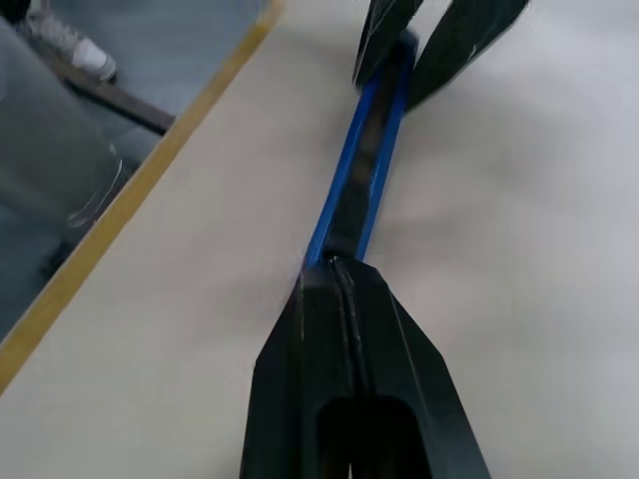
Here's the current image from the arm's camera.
What's the distance from my viewpoint to the spot at pixel [283, 85] (millimeters)? Number only. Answer: 139
Estimate, in the real 3D scene, the distance from the spot at pixel [42, 305] to the spot at pixel [239, 98]. Answer in millimeters. Number only. Answer: 87
Which is further off, the spot at pixel [239, 98] or the spot at pixel [35, 394]? Answer: spot at pixel [239, 98]
Judge whether the spot at pixel [253, 41] lies more than 300 millimetres away from the camera. True or false? Answer: False.
If you measured straight from the spot at pixel [253, 41] to the spot at pixel [283, 85] with a ruler, what would you get (millimeters)? Number only. Answer: 28
If I'm looking through this camera, how far away is the spot at pixel [267, 251] (millimeters)? Number only. Answer: 119
Where along the depth axis is the spot at pixel [243, 206], counting from the camera (millimeters)? Number only. Answer: 123
So how far is the spot at pixel [267, 251] from the spot at pixel [35, 394] (millimeters)? Number only. Answer: 69
